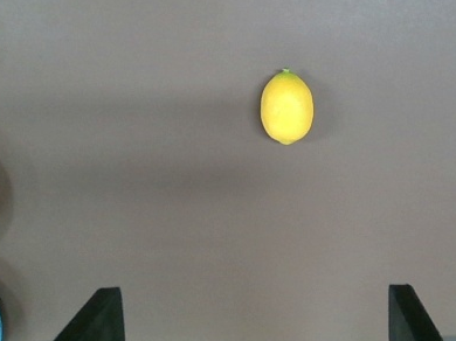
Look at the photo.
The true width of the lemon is 0.059 m.
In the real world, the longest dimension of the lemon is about 0.087 m.
